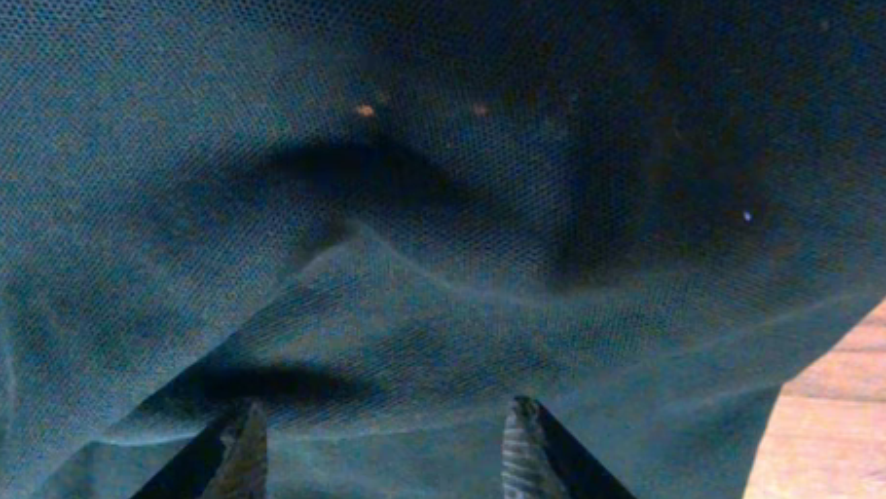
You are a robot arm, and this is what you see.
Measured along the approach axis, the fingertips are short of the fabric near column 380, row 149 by 4.0 cm.
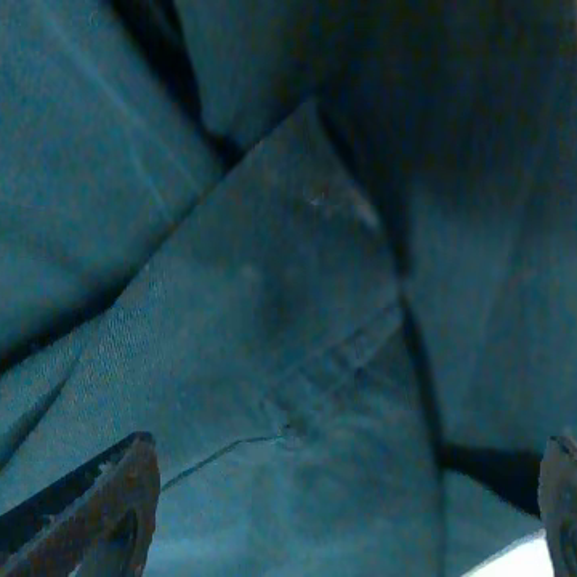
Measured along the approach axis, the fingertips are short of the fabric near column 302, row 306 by 7.4 cm.
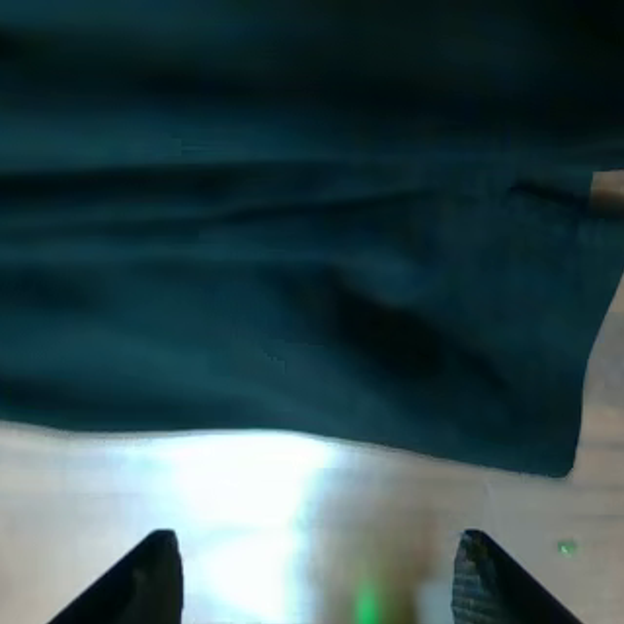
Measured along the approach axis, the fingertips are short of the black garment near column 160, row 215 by 10.4 cm.
